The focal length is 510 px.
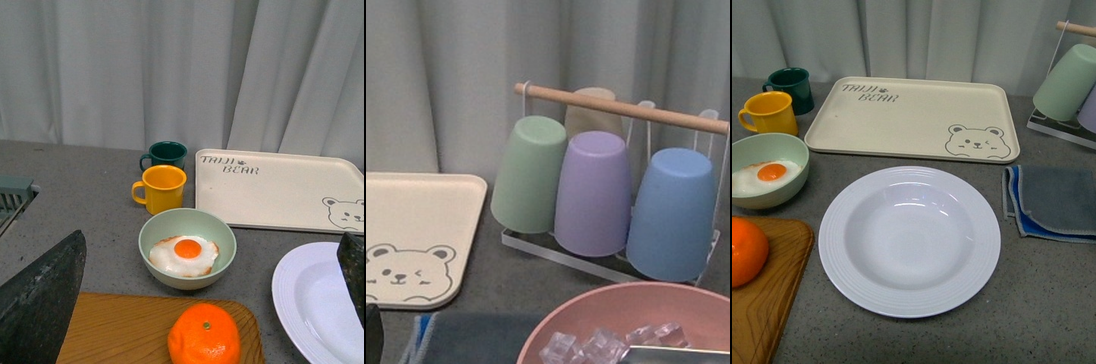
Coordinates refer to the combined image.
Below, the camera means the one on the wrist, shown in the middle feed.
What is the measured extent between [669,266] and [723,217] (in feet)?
0.810

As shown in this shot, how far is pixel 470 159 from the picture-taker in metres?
0.729

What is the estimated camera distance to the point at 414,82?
0.661m

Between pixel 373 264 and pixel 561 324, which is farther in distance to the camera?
pixel 373 264

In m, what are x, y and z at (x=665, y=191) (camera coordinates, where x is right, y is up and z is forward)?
(0.100, -0.009, 0.436)

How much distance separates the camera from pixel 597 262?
56.0cm

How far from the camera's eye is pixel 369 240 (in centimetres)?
61.1

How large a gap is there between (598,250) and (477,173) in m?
0.294

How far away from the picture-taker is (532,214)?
1.727 ft

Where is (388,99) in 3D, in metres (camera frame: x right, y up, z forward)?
(-0.209, 0.108, 0.668)

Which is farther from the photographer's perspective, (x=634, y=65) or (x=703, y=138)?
(x=634, y=65)

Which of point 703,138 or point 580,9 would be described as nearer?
point 703,138

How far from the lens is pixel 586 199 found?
47.6 centimetres

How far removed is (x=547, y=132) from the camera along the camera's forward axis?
1.641 ft

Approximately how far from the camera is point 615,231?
49.2 cm

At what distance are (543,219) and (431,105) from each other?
269 millimetres

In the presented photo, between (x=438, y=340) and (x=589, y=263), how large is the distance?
18.4 cm

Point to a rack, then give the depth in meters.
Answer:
[629, 110], 0.521 meters
